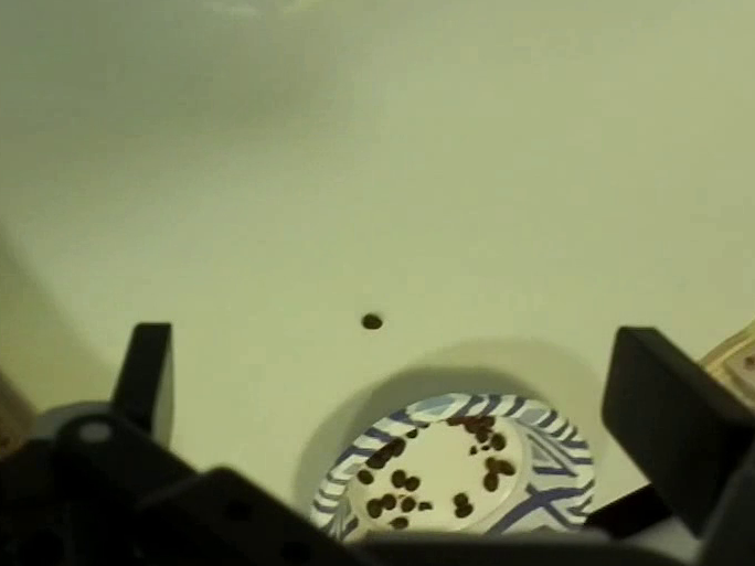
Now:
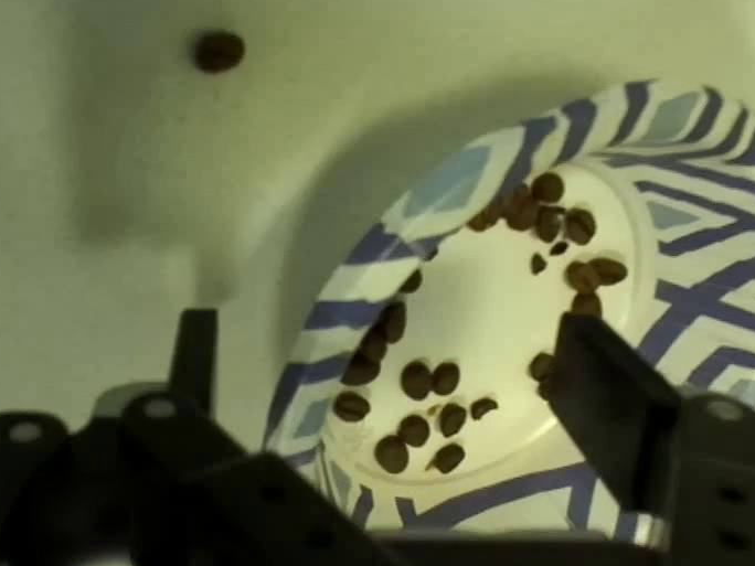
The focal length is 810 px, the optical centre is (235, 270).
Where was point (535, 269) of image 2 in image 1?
[471, 453]
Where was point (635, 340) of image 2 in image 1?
[509, 507]
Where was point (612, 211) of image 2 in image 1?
[515, 441]
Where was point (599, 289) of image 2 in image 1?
[499, 474]
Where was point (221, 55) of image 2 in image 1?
[371, 324]
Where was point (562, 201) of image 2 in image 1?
[492, 428]
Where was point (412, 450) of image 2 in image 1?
[384, 512]
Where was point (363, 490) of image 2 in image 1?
[355, 519]
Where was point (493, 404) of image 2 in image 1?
[430, 507]
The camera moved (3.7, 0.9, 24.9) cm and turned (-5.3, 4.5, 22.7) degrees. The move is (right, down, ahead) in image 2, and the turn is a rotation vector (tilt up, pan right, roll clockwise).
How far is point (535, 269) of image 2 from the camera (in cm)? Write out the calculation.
Match in image 1: (471, 453)
Lens distortion: small
With the camera's turn undone = (471, 453) rotated by (5.3, -4.5, -22.7) degrees = (439, 285)
Parallax in x = 439 - 535 = -96 px
Pixels from centre = 439 - 235 = 204 px
Depth = (focal length · move right - pixels from centre · move ahead) / parallax = (810 · 3.7 - 204 · 24.9) / (-96) = (2997 - 5079.6) / (-96) = -2082.6 / (-96) = 21.7 cm
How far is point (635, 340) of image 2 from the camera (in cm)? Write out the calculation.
Match in image 1: (509, 507)
Lens distortion: small
With the camera's turn undone = (509, 507) rotated by (5.3, -4.5, -22.7) degrees = (490, 319)
Parallax in x = 490 - 635 = -145 px
Pixels from centre = 490 - 235 = 255 px
Depth = (focal length · move right - pixels from centre · move ahead) / parallax = (810 · 3.7 - 255 · 24.9) / (-145) = (2997 - 6349.5) / (-145) = -3352.5 / (-145) = 23.1 cm
